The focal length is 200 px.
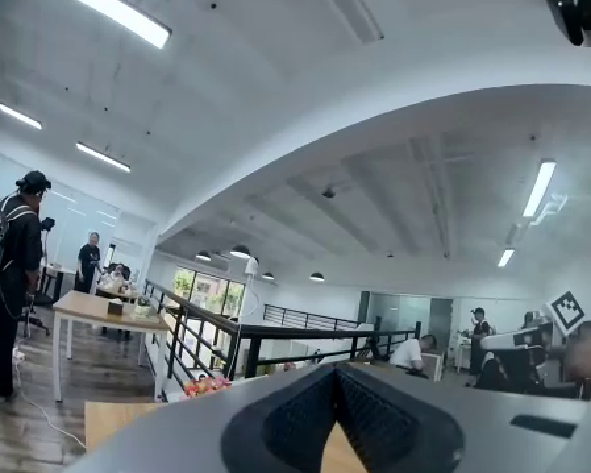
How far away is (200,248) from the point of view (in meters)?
7.208

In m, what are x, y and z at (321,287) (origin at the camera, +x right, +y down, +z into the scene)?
(0.960, 1.919, 7.200)

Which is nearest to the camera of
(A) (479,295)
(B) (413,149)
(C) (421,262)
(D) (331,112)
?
(D) (331,112)

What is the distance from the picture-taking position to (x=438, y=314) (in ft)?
15.251

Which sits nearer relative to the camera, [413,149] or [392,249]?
[413,149]

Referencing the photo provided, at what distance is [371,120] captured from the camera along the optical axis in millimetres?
936

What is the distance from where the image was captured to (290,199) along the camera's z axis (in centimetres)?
491.0

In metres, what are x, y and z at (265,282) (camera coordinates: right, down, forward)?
(-1.403, 2.067, 8.906)

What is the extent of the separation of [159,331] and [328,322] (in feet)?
19.798

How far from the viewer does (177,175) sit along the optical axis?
15.807 ft

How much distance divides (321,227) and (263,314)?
517.4cm

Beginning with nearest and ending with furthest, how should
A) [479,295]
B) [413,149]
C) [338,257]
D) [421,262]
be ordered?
1. [413,149]
2. [479,295]
3. [421,262]
4. [338,257]

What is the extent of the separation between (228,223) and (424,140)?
5735 millimetres

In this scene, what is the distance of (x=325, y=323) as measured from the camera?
6624 millimetres

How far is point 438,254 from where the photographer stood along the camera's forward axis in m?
5.028

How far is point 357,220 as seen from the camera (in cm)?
505.2

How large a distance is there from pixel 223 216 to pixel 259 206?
1.525 metres

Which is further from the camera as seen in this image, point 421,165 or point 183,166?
point 183,166

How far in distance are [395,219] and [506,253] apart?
8.416 feet

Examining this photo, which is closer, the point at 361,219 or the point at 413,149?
the point at 413,149

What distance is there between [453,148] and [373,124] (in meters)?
2.115

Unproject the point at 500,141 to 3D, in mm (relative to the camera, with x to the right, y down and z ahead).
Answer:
(2490, -1326, 1629)

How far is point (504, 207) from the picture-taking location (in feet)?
8.035
